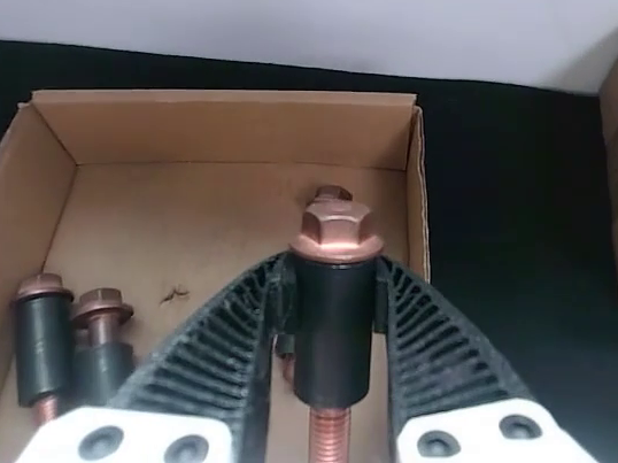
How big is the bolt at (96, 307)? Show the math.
Physical span ≈ 2.1 cm
Edges: (84, 293), (117, 333)
Apparent span = √((117 − 84)² + (333 − 293)²) = 52 px
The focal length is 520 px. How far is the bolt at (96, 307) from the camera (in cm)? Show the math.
Depth = focal length × physical span ÷ apparent span = 520 × 2.1 ÷ 52 = 21.0 cm
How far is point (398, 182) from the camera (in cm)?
24.5
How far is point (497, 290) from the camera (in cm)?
21.7
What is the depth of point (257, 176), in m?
0.25
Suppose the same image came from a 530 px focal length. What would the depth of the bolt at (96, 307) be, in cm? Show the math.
Depth = focal length × physical span ÷ apparent span = 530 × 2.1 ÷ 52 = 21.4 cm
